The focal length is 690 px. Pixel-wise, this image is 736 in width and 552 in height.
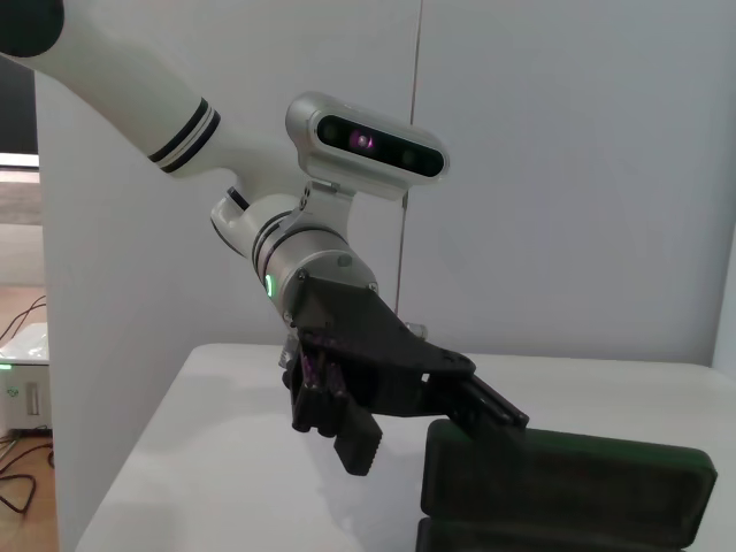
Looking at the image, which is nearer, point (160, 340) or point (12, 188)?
point (160, 340)

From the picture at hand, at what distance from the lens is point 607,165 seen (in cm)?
74.4

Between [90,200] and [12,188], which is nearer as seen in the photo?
[90,200]

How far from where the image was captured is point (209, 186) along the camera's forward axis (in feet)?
2.389

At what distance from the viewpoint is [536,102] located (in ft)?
2.370

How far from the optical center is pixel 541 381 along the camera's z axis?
712 millimetres

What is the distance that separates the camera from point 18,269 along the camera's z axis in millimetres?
3173

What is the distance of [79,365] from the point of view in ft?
2.548

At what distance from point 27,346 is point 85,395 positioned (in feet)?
4.159

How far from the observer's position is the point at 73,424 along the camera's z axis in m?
0.795

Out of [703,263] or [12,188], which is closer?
[703,263]

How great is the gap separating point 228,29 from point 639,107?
427 millimetres

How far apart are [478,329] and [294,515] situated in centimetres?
38.5

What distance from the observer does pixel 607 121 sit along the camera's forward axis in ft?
2.403

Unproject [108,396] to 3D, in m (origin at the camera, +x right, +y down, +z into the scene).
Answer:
(-0.299, 0.131, 0.787)

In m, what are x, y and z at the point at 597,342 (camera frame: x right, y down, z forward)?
(0.252, 0.071, 0.795)

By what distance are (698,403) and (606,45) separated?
1.208 ft

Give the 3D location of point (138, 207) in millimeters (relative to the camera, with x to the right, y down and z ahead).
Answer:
(-248, -75, 732)

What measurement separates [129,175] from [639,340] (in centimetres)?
58.7

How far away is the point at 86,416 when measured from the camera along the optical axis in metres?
0.793

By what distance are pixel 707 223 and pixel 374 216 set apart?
36.4cm
